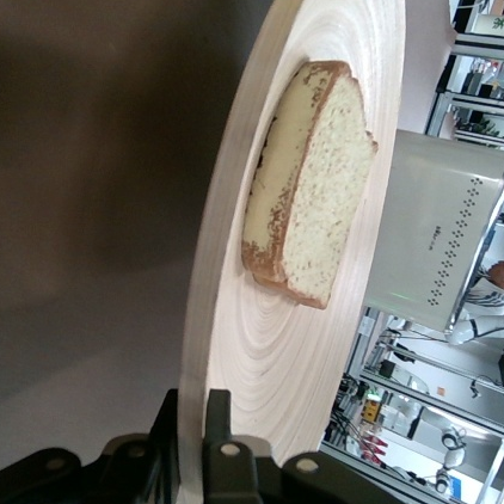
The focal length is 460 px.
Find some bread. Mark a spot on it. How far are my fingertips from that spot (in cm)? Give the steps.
Where the fingertips would meet: pixel (195, 434), depth ≈ 16.4 cm
Bread: pixel (318, 153), depth ≈ 16.4 cm
Forward = object depth - fingertip depth = 16.4 - 16.4 = 0.0 cm
Right of the fingertips ≈ 4.4 cm
Down from the fingertips ≈ -10.0 cm
Distance = √(forward² + right² + down²) = √(0.0² + 4.4² + (-10.0)²) = 10.9 cm
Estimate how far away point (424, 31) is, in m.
0.77
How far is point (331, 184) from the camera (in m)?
0.18
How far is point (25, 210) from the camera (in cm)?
15.4
